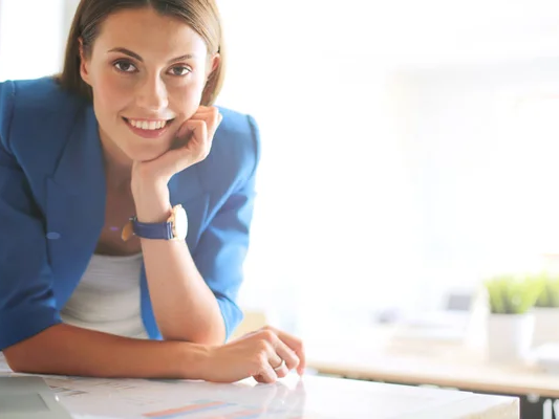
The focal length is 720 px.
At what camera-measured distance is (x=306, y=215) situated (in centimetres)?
630

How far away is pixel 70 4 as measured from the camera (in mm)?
2515

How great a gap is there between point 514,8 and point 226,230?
532cm

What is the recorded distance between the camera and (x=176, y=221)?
3.86ft

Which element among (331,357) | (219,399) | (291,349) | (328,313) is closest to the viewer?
(219,399)

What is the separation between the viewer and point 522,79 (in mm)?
7219

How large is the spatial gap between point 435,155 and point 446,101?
58 cm

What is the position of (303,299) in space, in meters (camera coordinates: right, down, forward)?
(0.21, 0.78, 6.30)

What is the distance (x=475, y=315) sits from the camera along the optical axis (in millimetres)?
4036

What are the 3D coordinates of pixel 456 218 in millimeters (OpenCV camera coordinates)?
(1821, 92, 7422)

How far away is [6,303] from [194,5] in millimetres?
544

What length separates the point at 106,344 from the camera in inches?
43.6

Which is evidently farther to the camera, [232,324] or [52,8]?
[52,8]

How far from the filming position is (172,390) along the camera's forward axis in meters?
0.98

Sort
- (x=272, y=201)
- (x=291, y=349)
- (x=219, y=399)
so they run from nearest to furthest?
(x=219, y=399), (x=291, y=349), (x=272, y=201)

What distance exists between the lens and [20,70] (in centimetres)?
235

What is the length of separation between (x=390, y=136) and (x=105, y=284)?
6670 mm

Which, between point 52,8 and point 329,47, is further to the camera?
point 329,47

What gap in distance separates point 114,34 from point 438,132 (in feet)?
22.5

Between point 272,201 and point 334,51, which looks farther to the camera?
point 334,51

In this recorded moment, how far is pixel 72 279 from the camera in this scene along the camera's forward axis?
1.22 m

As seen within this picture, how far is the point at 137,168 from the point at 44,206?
0.16m

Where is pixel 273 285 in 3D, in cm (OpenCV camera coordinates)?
(-5, 61, 584)
